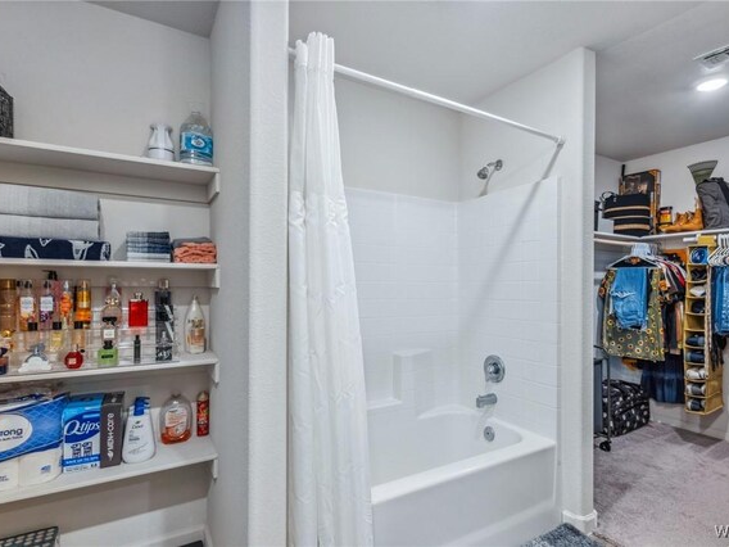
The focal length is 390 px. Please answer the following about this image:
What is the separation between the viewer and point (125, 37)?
183 cm

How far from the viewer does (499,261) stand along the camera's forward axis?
7.92 feet

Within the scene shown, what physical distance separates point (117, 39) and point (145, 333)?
1357 millimetres

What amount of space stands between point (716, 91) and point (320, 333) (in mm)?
3036

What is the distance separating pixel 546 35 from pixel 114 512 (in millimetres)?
3039

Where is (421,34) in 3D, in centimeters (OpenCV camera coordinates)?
(29, -122, 196)

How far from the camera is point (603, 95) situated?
100 inches

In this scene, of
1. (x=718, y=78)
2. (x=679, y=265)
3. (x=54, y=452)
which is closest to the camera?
(x=54, y=452)

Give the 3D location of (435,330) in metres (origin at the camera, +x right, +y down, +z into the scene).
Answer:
(0.49, 0.39, 2.64)

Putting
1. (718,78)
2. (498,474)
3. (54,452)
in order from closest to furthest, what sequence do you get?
(54,452) → (498,474) → (718,78)

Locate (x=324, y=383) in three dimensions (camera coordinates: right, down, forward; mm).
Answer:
(-134, 368, 1298)

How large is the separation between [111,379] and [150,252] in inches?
23.7

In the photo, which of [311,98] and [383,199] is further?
[383,199]

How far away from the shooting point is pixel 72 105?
174 cm

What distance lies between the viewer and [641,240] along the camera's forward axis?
343 cm

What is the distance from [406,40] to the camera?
202cm

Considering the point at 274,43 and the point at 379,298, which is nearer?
the point at 274,43

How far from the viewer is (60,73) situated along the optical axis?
1715 millimetres

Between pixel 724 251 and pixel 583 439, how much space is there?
214 centimetres

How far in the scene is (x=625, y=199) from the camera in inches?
133

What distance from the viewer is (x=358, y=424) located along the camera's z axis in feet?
4.25

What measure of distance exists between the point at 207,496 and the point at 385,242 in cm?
166

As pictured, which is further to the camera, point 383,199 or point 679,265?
point 679,265
